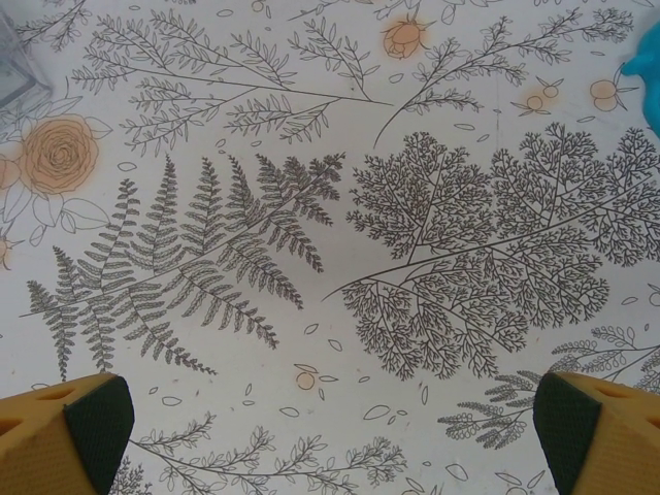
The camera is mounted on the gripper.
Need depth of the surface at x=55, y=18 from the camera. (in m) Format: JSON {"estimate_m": 0.207}
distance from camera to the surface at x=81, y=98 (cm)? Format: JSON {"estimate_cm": 19.9}
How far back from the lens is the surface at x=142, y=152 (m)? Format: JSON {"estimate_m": 0.192}
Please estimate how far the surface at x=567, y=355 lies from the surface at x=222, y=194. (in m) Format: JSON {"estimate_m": 0.163}
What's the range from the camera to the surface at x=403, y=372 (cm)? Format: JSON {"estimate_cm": 16.8}
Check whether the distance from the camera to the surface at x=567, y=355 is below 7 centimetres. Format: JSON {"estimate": false}
